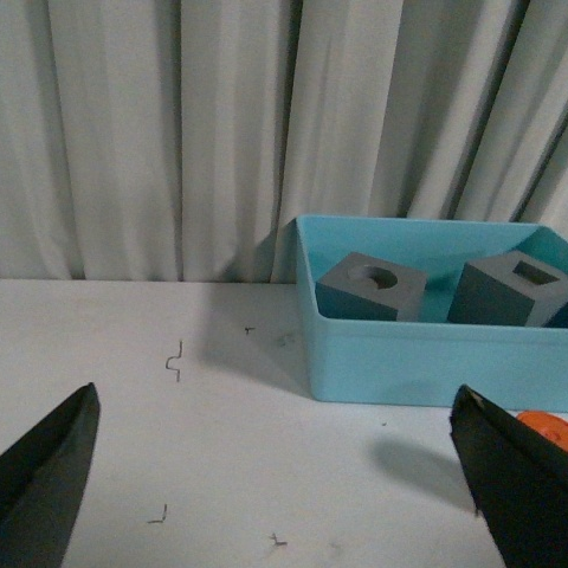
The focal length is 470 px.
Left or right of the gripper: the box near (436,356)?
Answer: Right, as far as I can tell.
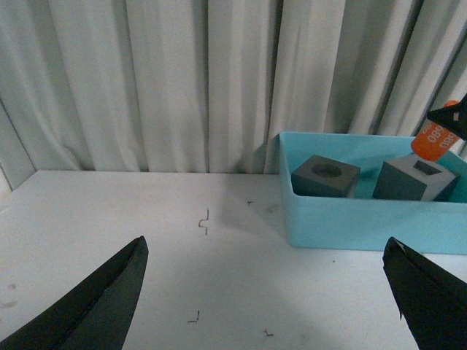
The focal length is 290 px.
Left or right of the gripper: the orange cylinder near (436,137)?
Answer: Right, as far as I can tell.
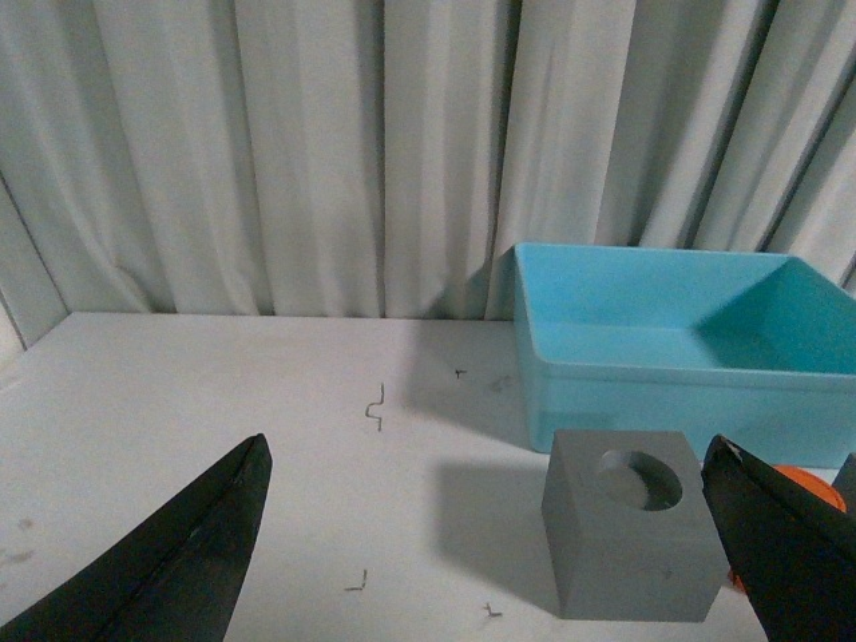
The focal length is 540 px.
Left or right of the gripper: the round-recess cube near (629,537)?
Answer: Right, as far as I can tell.
